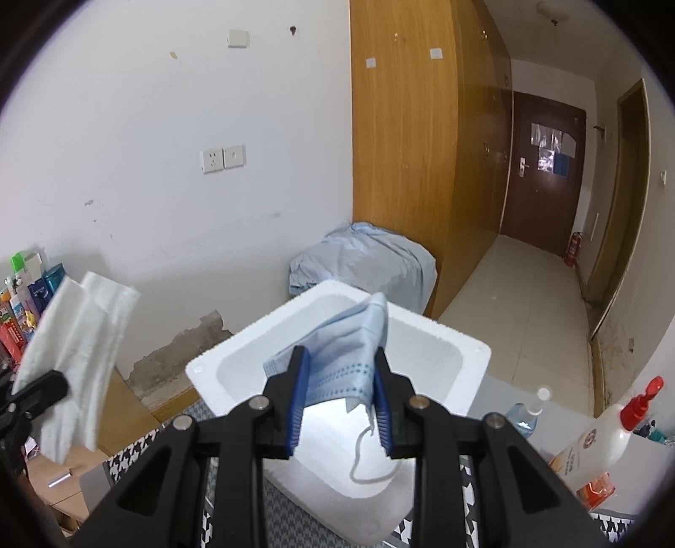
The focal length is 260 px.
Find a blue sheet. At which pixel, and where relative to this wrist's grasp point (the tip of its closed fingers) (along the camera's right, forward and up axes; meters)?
(363, 266), offset (0.112, 1.010, 0.128)

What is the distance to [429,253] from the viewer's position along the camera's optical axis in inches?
48.26

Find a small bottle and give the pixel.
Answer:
(525, 415)

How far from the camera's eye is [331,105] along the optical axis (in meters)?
1.063

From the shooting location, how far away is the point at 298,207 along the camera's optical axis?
3.884ft

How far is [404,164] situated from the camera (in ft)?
3.758

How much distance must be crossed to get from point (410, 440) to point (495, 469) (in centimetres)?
2.8

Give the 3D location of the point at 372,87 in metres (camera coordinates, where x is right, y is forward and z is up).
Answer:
(0.177, 1.027, 1.028)

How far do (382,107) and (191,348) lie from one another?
4.819ft

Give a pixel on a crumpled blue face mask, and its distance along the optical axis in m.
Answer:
(342, 358), 0.100 m

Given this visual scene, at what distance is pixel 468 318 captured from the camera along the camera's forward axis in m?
1.604

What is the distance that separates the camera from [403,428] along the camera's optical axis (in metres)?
0.070

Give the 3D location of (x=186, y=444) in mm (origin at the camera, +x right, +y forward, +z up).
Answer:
(-43, 54, -45)

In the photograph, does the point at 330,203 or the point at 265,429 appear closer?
the point at 265,429

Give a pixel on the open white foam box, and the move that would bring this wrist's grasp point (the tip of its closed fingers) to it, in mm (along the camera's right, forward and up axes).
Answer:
(426, 333), offset (72, 74, -2)

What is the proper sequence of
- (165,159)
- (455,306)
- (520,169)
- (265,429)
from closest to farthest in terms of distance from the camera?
(265,429) < (165,159) < (455,306) < (520,169)

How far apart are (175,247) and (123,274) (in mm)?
226

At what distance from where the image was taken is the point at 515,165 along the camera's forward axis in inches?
97.34

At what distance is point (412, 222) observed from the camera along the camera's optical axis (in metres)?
1.268

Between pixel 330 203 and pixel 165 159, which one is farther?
pixel 330 203

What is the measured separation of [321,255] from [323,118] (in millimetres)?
693

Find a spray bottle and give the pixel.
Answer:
(603, 439)
